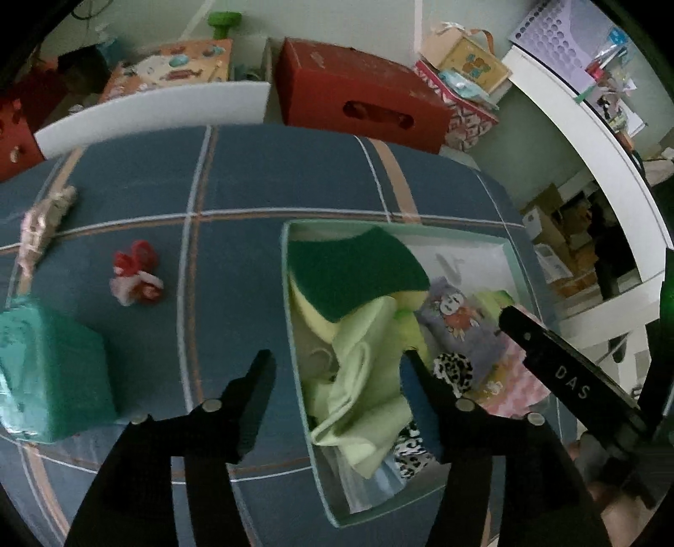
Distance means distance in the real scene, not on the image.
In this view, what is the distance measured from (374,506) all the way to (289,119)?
49.2 centimetres

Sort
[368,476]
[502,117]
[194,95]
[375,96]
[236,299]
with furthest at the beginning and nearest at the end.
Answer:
[502,117]
[375,96]
[194,95]
[236,299]
[368,476]

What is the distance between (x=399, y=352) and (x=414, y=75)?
65.6 centimetres

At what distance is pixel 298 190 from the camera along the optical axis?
0.245 m

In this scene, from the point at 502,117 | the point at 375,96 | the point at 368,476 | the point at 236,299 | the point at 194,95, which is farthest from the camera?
the point at 502,117

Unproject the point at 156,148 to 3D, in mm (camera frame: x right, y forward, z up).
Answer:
(-204, 211, 161)

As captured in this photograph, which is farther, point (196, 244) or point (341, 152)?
point (341, 152)

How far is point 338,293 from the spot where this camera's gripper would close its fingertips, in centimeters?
4.5

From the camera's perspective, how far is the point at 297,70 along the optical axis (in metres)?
0.290

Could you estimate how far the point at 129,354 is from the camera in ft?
0.470

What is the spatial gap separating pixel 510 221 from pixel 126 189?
1.792 ft

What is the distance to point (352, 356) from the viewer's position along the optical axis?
0.149m

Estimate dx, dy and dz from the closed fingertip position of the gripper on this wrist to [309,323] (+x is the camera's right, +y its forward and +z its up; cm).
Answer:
(-1.7, 3.8, 1.3)

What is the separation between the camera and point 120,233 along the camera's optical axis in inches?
6.65

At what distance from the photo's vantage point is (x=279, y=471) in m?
0.150

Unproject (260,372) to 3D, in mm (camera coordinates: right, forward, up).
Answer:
(-28, 92, -31)

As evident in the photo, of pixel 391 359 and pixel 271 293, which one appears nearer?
pixel 391 359

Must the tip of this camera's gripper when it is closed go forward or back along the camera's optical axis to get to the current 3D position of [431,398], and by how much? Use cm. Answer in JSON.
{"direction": "back", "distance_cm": 4.8}

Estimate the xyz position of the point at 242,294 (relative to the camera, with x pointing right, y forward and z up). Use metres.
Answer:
(-0.071, 0.190, -0.004)

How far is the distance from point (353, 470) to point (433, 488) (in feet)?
0.254

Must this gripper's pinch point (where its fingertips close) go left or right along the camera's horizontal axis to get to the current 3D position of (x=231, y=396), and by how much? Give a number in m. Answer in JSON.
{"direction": "left", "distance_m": 0.034}

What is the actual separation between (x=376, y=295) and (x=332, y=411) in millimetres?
77

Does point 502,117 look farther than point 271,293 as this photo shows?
Yes

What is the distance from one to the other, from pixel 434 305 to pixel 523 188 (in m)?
1.469

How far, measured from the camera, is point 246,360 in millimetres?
174

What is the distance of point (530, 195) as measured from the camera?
118.5cm

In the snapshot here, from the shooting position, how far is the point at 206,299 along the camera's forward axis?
17.9cm
